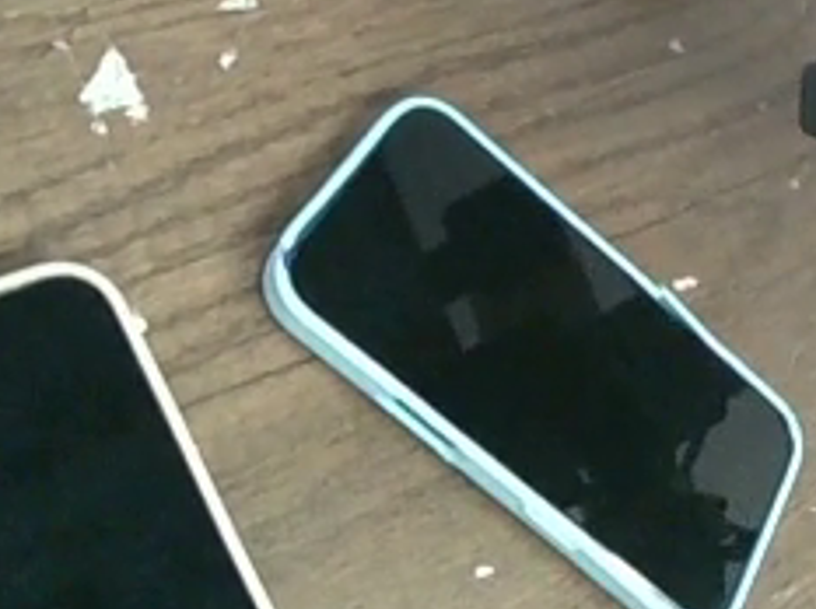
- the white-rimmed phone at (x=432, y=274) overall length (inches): 5.9
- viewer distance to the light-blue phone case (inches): 12.6
